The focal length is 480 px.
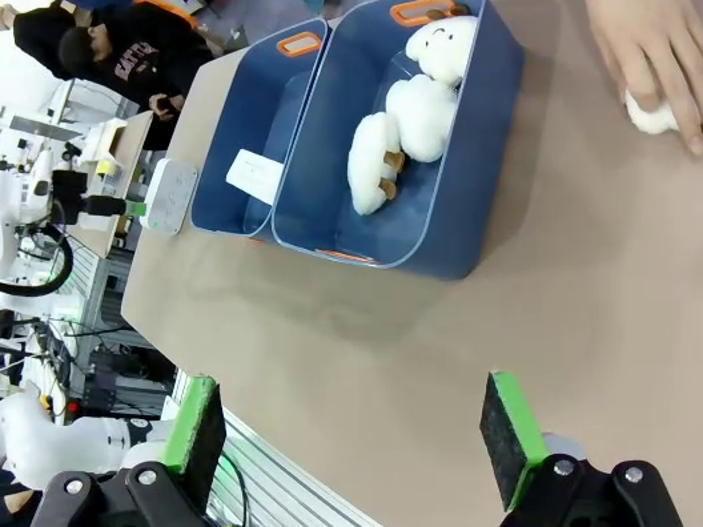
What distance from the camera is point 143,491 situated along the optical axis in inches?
3.34

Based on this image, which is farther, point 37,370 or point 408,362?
point 37,370

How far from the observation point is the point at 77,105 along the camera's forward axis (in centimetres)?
327.1

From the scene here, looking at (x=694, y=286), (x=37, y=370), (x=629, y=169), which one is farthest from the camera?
(x=37, y=370)

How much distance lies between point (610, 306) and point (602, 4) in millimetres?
228

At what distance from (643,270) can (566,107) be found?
165 millimetres

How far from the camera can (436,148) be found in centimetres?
43.6

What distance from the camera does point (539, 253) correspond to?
1.255 feet

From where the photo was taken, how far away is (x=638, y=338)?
31.0 cm

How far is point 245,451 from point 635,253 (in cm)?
74.1

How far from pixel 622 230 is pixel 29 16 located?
11.471ft

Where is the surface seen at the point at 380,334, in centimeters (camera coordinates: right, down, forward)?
(2.9, 7.1, 47.9)

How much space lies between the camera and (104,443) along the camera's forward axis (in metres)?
0.753

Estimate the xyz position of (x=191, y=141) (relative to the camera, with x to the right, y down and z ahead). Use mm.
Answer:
(-323, -248, 921)

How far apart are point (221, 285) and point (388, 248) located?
0.322m

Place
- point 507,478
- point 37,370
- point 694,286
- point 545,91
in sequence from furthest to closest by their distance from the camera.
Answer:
1. point 37,370
2. point 545,91
3. point 694,286
4. point 507,478

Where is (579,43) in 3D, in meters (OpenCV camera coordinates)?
(0.218, -0.208, 0.390)

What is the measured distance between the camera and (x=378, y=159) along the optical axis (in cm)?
45.4

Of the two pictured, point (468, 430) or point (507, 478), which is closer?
point (507, 478)

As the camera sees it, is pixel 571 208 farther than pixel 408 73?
No

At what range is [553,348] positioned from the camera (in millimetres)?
356

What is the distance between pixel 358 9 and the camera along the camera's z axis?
482 millimetres

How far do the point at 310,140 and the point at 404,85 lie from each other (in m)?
0.114
